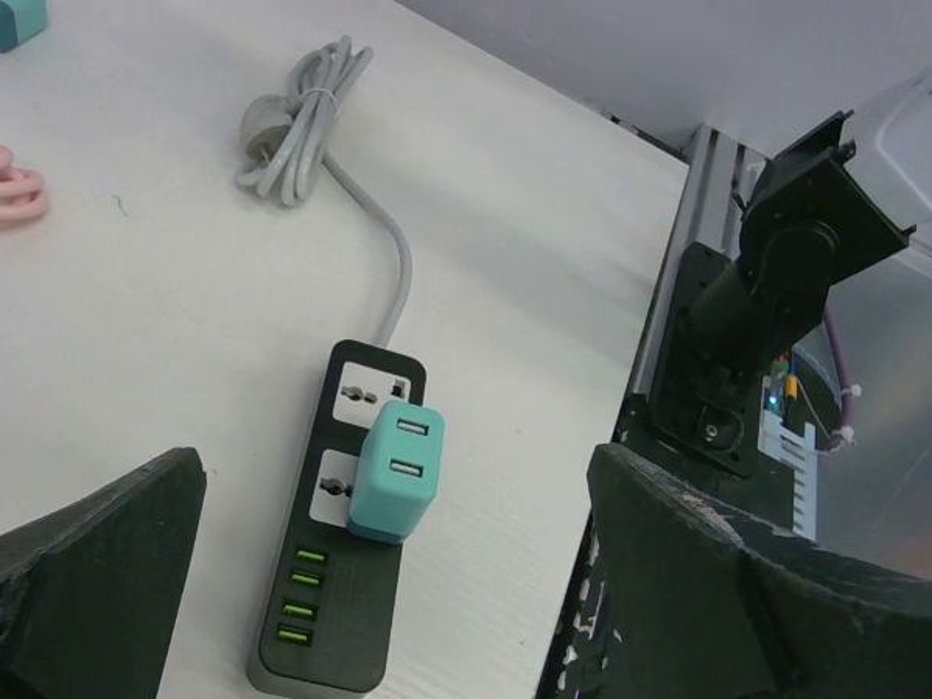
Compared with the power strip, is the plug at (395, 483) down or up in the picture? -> Up
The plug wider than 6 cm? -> No
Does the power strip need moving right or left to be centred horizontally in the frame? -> Right
